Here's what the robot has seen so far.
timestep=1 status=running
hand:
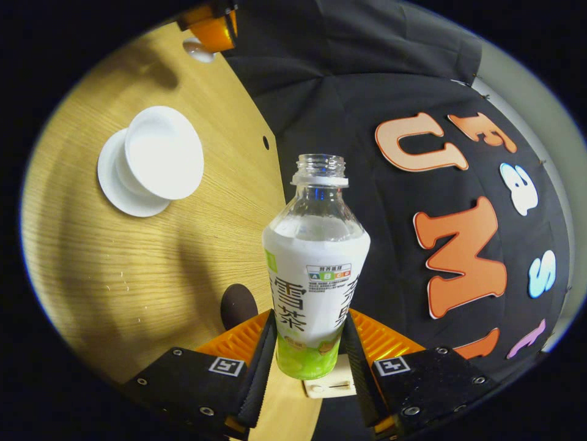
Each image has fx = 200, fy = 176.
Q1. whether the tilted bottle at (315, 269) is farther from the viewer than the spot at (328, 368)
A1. no

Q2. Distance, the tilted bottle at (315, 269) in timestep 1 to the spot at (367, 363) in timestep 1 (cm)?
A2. 6.2

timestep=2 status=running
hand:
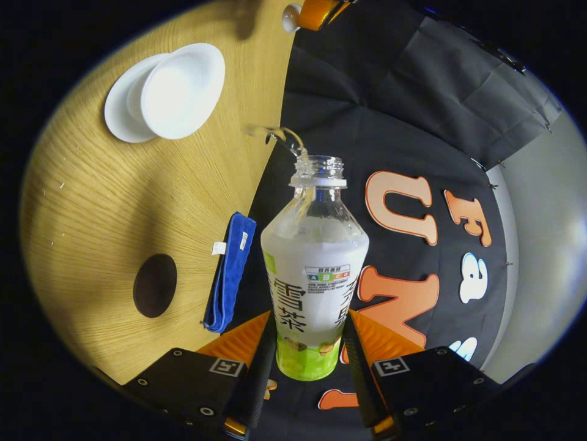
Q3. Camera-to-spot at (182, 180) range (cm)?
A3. 23.4

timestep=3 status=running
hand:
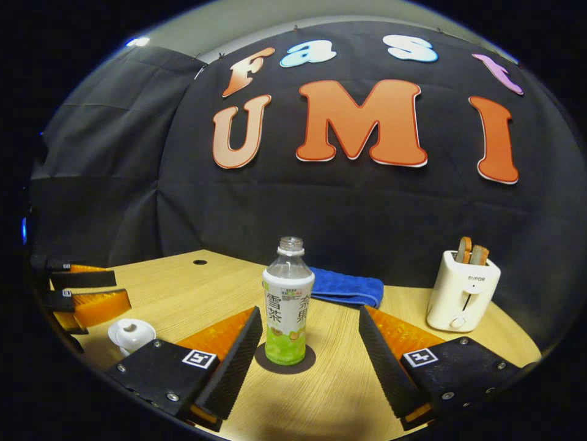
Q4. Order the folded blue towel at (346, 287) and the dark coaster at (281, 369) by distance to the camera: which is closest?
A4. dark coaster

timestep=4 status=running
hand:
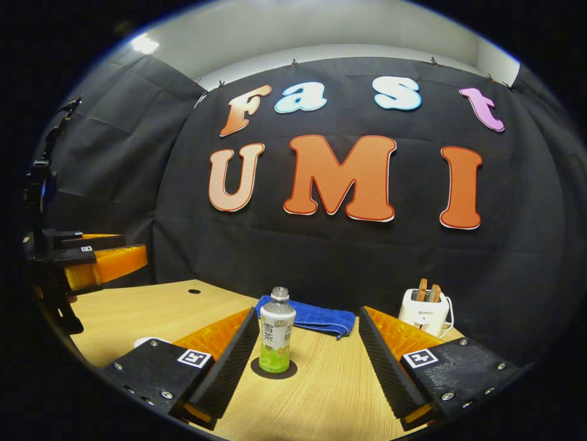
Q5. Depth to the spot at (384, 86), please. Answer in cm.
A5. 54.7

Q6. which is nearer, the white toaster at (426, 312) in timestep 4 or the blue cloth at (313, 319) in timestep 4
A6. white toaster

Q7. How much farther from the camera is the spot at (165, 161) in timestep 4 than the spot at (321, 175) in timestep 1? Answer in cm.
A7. 83.5

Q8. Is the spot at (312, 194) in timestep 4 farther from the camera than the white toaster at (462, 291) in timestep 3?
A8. yes

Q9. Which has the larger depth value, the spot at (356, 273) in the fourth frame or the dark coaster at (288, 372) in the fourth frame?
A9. spot at (356, 273) in the fourth frame

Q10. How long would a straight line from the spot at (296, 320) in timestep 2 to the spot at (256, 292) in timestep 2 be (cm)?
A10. 44.6

